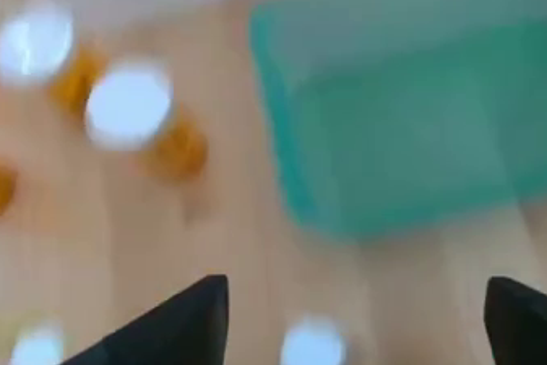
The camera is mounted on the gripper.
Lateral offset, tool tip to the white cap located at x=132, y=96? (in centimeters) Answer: 9.1 cm to the left
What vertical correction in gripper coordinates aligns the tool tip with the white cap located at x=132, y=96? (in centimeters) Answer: 2.0 cm up
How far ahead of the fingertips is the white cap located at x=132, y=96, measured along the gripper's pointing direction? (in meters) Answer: 0.148 m
